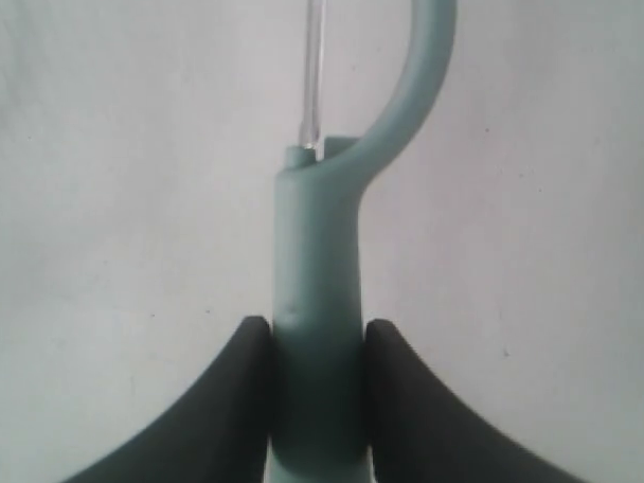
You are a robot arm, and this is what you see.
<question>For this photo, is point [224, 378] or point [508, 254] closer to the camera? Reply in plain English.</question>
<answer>I'd say point [224, 378].</answer>
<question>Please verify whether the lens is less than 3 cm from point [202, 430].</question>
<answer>no</answer>
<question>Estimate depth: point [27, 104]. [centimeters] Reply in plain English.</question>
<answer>Around 17.2 cm.</answer>
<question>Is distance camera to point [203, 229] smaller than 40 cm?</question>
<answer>yes</answer>
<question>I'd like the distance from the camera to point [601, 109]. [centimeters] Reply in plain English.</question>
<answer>Maybe 15.6 cm.</answer>
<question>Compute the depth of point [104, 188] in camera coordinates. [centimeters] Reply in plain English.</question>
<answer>17.5 cm or so.</answer>
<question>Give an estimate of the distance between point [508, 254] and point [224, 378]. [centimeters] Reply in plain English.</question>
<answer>They're about 11.0 cm apart.</answer>
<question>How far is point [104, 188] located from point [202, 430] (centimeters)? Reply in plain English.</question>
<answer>Close to 12.3 cm.</answer>
